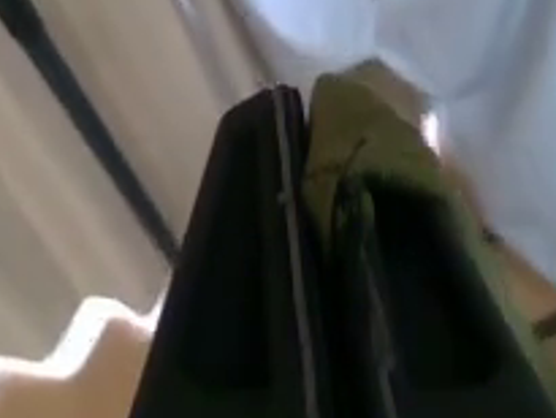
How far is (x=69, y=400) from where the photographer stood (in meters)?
1.379

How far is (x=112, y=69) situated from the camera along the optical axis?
3.500 feet

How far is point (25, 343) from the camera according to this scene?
1403 millimetres

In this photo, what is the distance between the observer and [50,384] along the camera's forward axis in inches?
55.14

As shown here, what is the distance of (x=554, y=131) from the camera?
2.707ft

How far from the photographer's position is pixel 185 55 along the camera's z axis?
110.1cm
